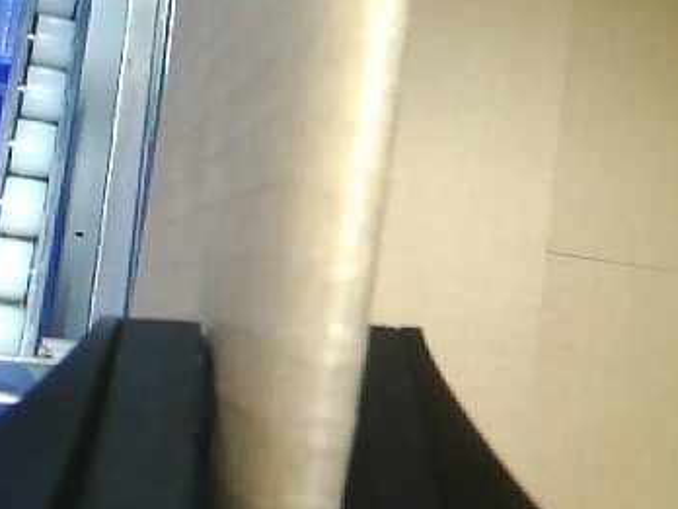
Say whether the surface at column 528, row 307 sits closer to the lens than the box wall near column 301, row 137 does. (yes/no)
no
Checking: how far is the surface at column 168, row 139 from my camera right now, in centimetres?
about 17.6 centimetres
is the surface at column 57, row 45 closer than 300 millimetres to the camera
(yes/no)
no
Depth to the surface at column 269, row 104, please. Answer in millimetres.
about 96 millimetres
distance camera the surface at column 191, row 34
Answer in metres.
about 0.157 metres
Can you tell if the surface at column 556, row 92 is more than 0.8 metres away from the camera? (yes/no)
no
